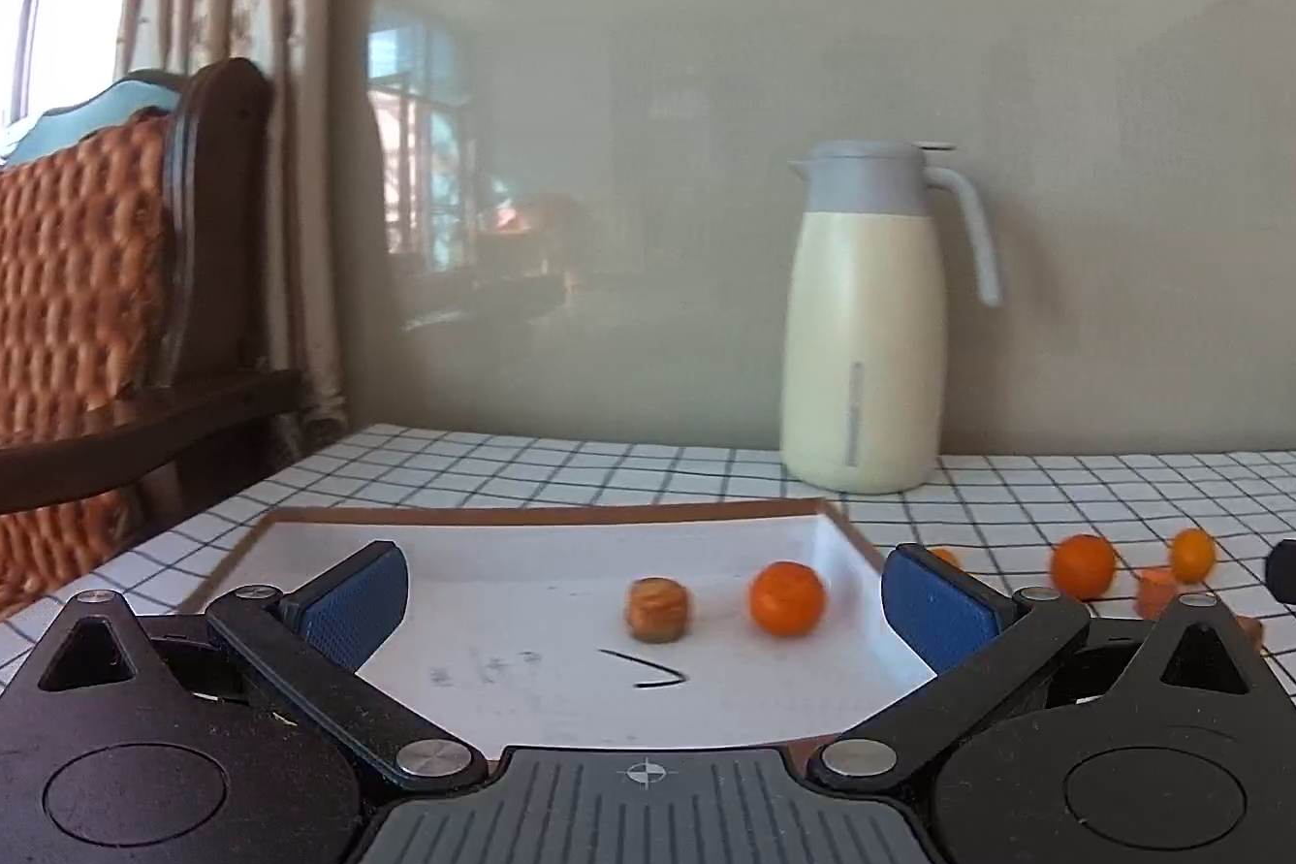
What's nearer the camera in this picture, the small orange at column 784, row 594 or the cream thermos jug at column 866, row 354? the small orange
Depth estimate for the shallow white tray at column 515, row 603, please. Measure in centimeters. Somewhere near 38.5 cm.
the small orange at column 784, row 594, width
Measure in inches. Looks like 1.5 in.
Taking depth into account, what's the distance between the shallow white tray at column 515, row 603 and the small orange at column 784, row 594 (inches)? Looks like 5.8 in.
